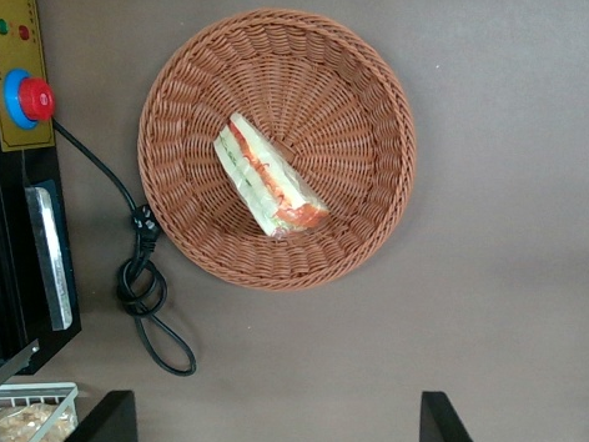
Input: Work out how far pixel (423, 370) is from the camera's viewpoint.
Output: Around 0.62m.
Input: Find the distance between pixel (117, 368) and the camera.
Output: Around 0.64m.
Input: Farther one, pixel (406, 21) or pixel (101, 295)?
Output: Pixel (101, 295).
Input: What is the Euclidean distance between pixel (403, 269) and pixel (423, 370)?
Output: Around 0.14m.
Input: What distance separates pixel (406, 21) from pixel (101, 295)?
Output: Around 0.49m.
